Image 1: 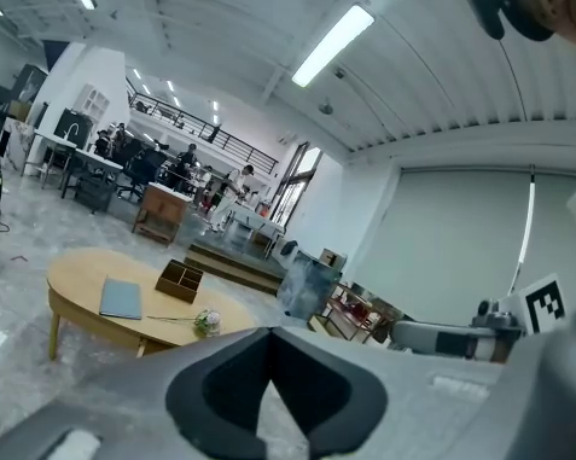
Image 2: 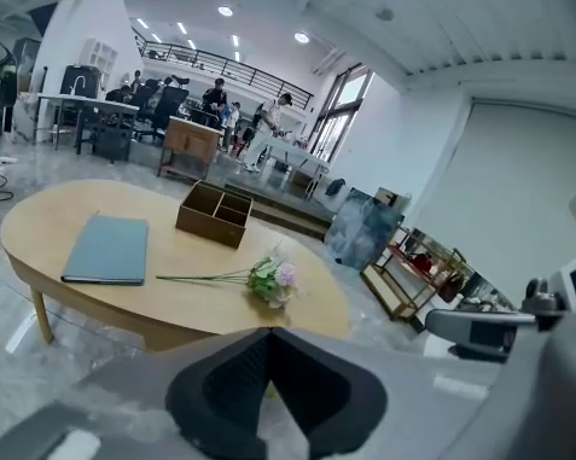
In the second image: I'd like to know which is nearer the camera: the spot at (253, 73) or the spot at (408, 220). The spot at (408, 220).
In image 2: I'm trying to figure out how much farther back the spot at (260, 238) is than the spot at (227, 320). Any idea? It's 1.1ft deeper.
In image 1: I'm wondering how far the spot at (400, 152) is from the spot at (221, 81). approx 9.1ft
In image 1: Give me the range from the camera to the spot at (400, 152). It's roughly 7.2ft from the lens.
